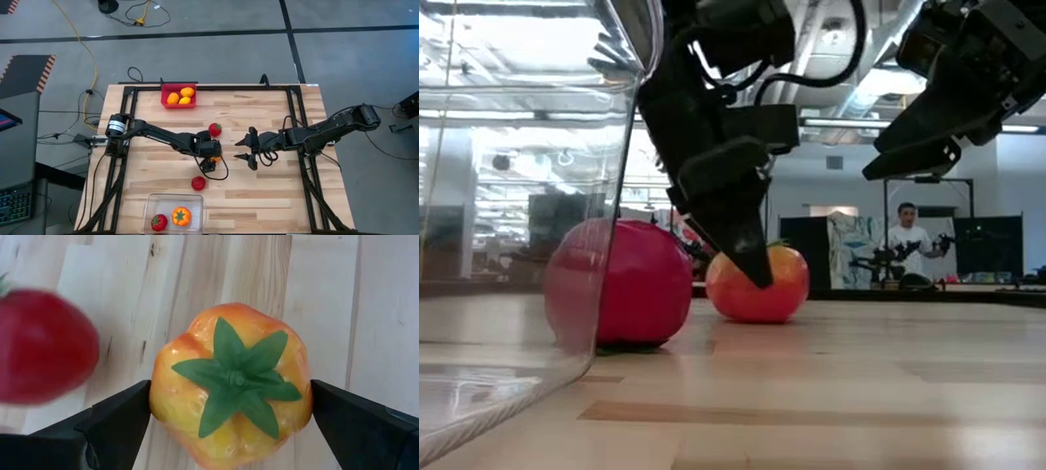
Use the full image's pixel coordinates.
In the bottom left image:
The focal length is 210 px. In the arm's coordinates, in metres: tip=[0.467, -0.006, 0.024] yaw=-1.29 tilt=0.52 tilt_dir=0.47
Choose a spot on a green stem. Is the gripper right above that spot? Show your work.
Green stem: at (228, 385)
Going straight down, the gripper lands at: (231, 391)
Error right in the image ≈ 0.000 m
Error up in the image ≈ 0.002 m
Image right, in the arm's axes = (cos(yaw), sin(yaw)) = (cos(-1.29), sin(-1.29)) = (0.277, -0.961)
Image up, in the arm's axes = (-sin(yaw), cos(yaw)) = (0.961, 0.277)
Move = error right · image right + error up · image up = 0.000 · (0.277, -0.961) + 0.002 · (0.961, 0.277) = (0.002, 0.001) m
Goal = tip + move = (0.467, -0.006) + (0.002, 0.001) = (0.469, -0.005) m
Length of the move = √(0.002² + 0.001²) = 0.002 m
Lined up (within 0.02 m)? 0.002 < 0.02, so yes
